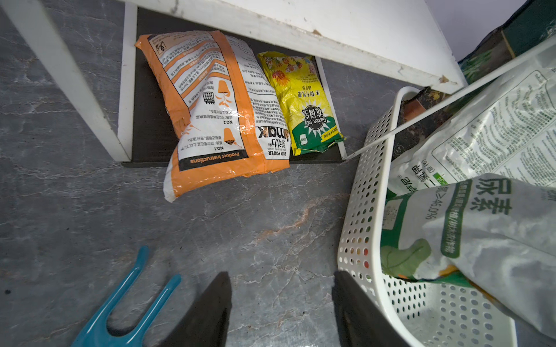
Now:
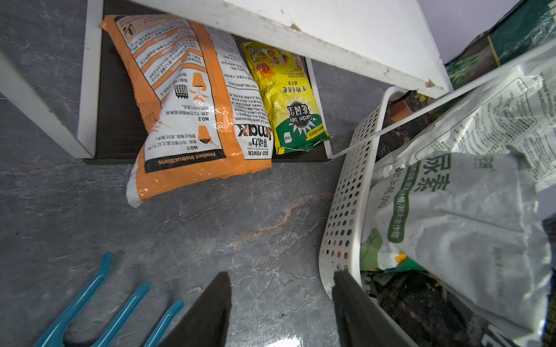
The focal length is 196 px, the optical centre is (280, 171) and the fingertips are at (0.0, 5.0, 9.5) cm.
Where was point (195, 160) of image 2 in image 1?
[222, 159]
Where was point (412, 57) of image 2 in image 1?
[425, 55]
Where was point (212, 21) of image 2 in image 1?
[245, 31]
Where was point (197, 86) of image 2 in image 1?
[222, 92]
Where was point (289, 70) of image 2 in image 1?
[303, 76]
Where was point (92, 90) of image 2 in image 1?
[128, 101]
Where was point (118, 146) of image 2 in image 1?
[150, 150]
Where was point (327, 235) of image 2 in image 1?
[345, 234]
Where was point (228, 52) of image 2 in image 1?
[248, 61]
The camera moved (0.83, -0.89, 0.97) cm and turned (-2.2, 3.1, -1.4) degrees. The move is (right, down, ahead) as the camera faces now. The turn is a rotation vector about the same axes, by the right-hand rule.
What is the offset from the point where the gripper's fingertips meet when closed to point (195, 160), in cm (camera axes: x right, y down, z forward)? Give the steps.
Match in image 1: (222, 159)
Lens distortion: small
Corrected for the turn = (222, 159) rotated by (2.2, -3.1, 1.4) degrees = (210, 150)
Shift in x = 210 − 195 = 15 px
Pixels from centre = 210 − 280 = -70 px
Depth = (focal length × move right − pixels from centre × move ahead) / shift = (196 × 0.83 − (-70) × 0.97) / 15 = (162.68 − (-67.9)) / 15 = 230.58 / 15 = 15.4 cm
Right of the camera = (x − centre x) × depth / focal length = (195 − 280) × 15.4 / 196 = -6.7 cm
Down from the camera = (y − centre y) × depth / focal length = (160 − 171) × 15.4 / 196 = -0.9 cm
From the fingertips = (right, down, depth) − fingertips = (-6.7, -0.9, 15.4) − (0.0, 5.0, 9.5) = (-6.7, -5.9, 5.9) cm
Between the fingers? no
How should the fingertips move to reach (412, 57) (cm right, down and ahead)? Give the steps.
Match in image 1: (425, 55)
Lens distortion: small
Corrected for the turn = (425, 55) rotated by (2.2, -3.1, 1.4) degrees = (415, 53)
Shift in y = 53 − 57 = -4 px, too small to triangulate
Depth ≈ 15.0 cm
Right of the camera ≈ 10.1 cm
Down from the camera ≈ -8.2 cm
From the fingertips = (right, down, depth) − fingertips = (10.1, -8.2, 15.0) − (0.0, 5.0, 9.5) = (10.1, -13.2, 5.5) cm
Between the fingers? no
